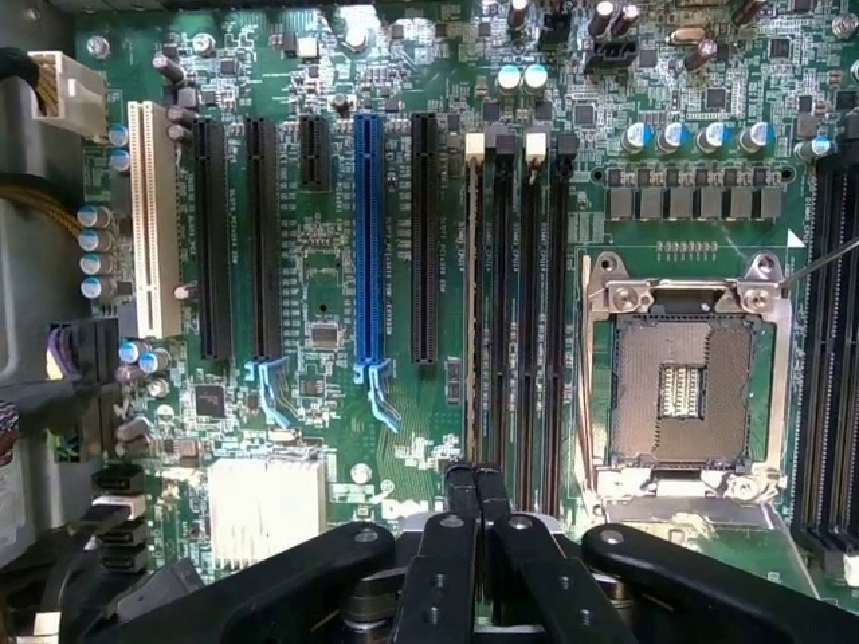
<question>how wide would u say the processor socket located at column 682, row 389 is
(in cm) No need to be exact. Tell me briefly.</question>
<answer>I'd estimate 8 centimeters.</answer>
<question>How far is the ram located at column 473, row 294 located from the processor socket located at column 682, row 389? (in cm) No need to be exact. Tell me briefly.</question>
<answer>Straight line: 9 centimeters.</answer>
<question>What distance is the processor socket located at column 682, row 389 from the camera at? (in cm) No need to be exact. Tell me briefly.</question>
<answer>Roughly 20 centimeters from the viewpoint.</answer>
